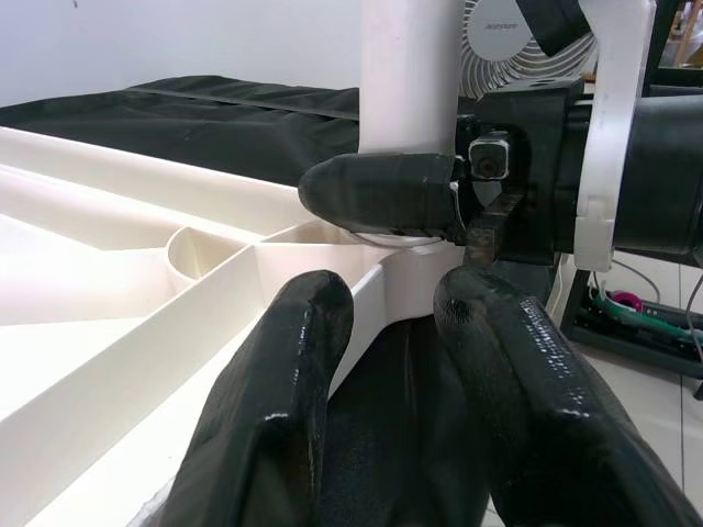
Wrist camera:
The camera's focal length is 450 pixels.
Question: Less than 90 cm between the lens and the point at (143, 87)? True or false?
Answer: true

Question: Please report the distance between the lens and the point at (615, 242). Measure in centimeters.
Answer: 12.7 cm

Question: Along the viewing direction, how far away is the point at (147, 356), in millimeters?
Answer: 121 mm

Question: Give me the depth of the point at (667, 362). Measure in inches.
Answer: 34.4 in

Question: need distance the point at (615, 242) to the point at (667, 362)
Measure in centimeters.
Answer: 94.5 cm

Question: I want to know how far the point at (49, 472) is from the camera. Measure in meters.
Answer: 0.102 m

